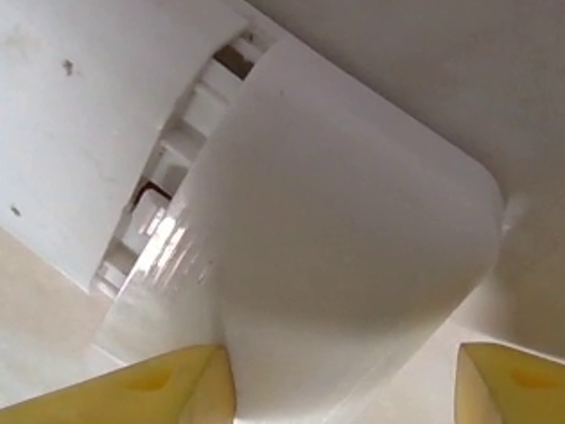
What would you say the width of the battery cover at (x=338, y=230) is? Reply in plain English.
The true width of the battery cover at (x=338, y=230) is 3.5 centimeters.

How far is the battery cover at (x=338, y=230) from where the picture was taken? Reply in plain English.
The range from the camera to the battery cover at (x=338, y=230) is 8.3 centimeters.

